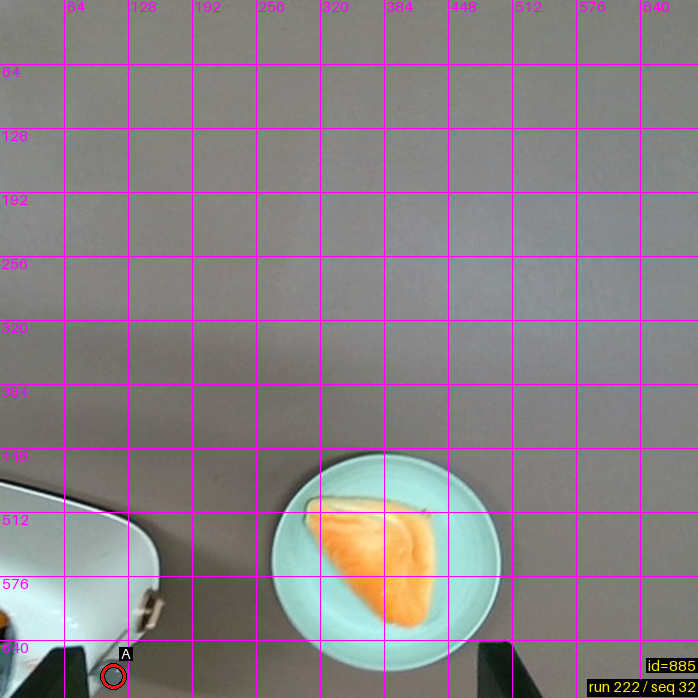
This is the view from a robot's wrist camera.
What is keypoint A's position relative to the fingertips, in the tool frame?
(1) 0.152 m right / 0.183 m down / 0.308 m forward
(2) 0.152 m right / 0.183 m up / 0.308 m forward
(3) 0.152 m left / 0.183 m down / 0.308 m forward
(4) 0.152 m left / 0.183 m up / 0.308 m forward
3
